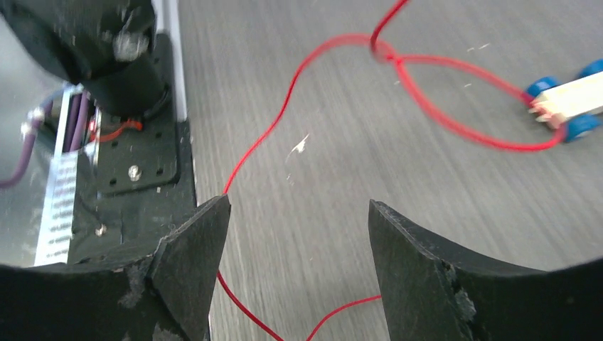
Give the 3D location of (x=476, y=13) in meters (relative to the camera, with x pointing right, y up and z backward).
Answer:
(0.211, 0.193, -0.371)

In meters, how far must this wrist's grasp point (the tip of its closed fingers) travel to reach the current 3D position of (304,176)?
0.123

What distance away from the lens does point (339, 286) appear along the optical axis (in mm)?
228

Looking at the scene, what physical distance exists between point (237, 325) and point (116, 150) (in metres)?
0.189

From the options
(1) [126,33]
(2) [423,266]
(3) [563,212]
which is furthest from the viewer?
(3) [563,212]

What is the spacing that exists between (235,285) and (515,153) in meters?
0.269

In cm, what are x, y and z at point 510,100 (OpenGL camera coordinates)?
(20.9, 7.2, -30.6)

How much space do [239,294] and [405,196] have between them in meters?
0.155

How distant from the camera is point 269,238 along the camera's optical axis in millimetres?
246

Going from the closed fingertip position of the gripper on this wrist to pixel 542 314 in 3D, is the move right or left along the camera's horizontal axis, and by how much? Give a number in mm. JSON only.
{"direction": "right", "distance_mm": 40}

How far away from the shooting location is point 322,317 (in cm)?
21.8

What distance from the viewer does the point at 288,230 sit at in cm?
24.9

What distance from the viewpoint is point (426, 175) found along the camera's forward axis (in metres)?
0.269

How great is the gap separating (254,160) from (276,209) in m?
0.053

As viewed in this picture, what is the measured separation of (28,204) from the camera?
26.2 centimetres

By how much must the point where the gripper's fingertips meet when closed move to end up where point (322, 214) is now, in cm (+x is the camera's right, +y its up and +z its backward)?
(1.9, -1.8, -10.6)

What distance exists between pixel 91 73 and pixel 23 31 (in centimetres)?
3.9

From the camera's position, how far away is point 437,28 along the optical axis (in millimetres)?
359

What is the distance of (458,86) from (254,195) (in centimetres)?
23.6

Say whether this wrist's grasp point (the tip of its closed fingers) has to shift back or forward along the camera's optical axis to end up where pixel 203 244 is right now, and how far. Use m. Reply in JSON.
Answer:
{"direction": "back", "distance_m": 0.037}

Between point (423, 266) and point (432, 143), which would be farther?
point (432, 143)

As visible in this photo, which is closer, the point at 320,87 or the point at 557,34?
the point at 320,87

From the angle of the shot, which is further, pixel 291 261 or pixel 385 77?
pixel 385 77

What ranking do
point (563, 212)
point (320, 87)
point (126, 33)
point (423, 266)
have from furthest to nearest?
point (320, 87)
point (563, 212)
point (126, 33)
point (423, 266)

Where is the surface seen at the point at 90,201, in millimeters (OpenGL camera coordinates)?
(-182, -26, -261)

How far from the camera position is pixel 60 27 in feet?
0.606

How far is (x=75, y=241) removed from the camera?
245 millimetres
